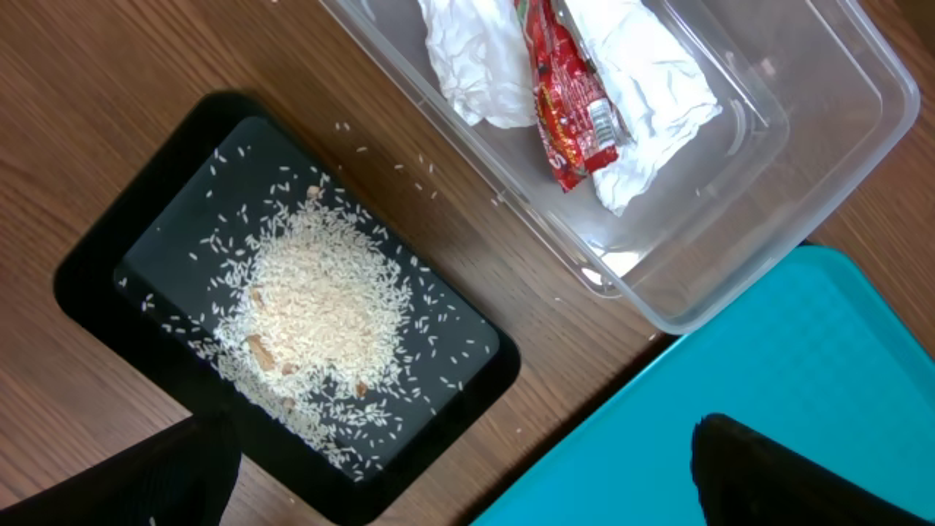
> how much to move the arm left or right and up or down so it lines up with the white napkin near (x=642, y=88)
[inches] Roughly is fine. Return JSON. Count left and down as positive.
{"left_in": -5, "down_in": -2}
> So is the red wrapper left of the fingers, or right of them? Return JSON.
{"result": "right"}
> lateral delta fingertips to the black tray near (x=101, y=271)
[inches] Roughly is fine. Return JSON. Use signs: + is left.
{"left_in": 10}
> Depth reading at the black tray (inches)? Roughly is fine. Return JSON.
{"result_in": 13}
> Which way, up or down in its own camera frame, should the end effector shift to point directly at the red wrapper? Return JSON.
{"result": "up"}
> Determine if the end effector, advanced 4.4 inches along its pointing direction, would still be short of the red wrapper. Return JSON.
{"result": true}
